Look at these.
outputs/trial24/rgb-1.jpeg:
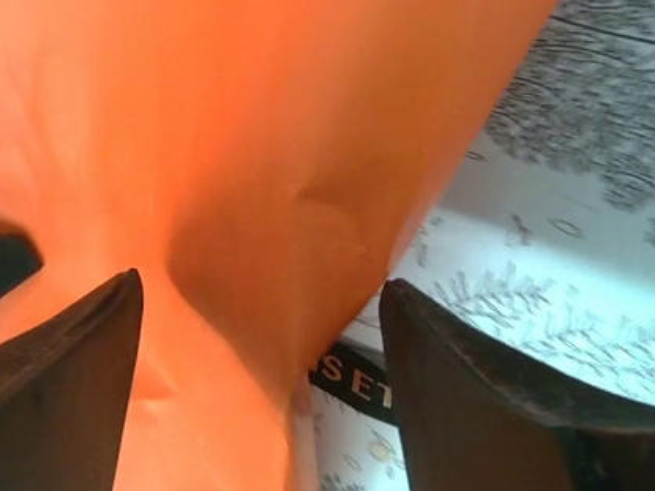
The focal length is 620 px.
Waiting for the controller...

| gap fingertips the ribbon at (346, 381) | 8.0 cm |
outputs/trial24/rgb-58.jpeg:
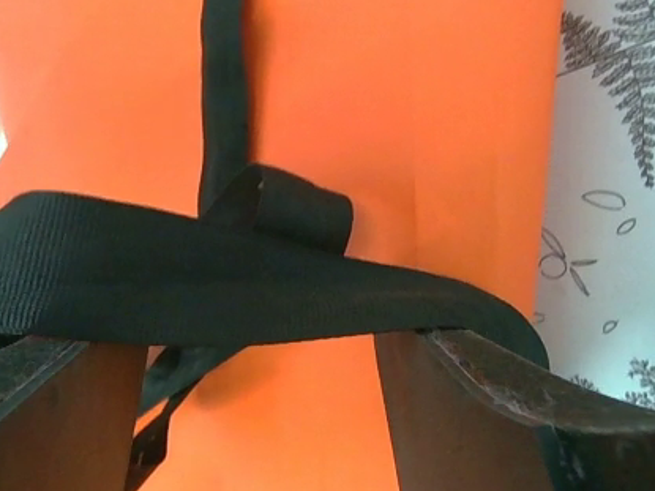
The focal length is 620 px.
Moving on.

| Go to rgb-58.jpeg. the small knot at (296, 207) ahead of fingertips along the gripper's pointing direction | 1.5 cm |
